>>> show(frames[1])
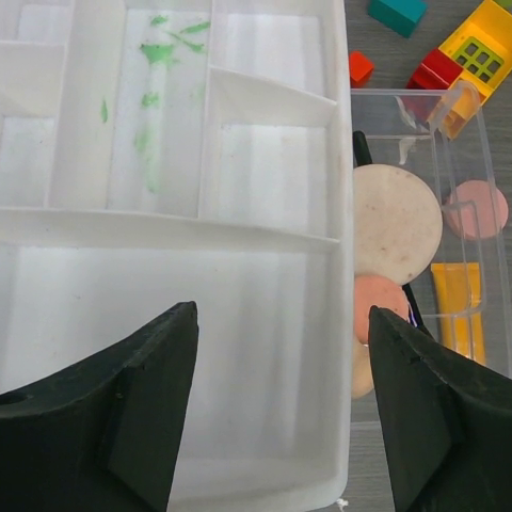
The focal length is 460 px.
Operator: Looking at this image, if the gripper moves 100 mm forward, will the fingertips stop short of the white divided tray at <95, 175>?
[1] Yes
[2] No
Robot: [2] No
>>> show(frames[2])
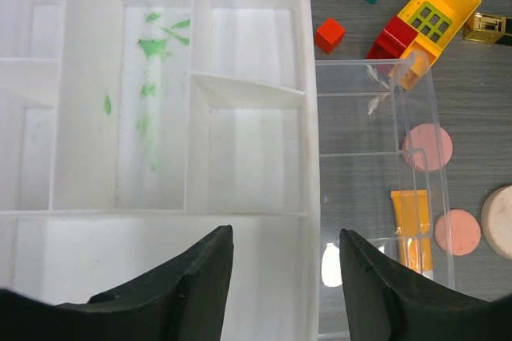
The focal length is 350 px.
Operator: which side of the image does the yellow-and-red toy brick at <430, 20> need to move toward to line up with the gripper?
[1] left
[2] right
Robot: [1] left
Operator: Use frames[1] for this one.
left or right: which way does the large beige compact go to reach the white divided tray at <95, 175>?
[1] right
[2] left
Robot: [2] left
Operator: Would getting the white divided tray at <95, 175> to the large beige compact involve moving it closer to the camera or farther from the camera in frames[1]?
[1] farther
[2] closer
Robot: [1] farther
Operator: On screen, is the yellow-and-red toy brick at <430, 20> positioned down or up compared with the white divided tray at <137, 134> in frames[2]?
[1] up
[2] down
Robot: [1] up
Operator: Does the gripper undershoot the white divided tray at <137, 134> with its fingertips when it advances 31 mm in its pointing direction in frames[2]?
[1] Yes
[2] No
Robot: [1] Yes
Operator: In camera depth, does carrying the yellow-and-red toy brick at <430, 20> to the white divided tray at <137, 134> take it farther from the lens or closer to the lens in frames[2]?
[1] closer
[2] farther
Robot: [1] closer
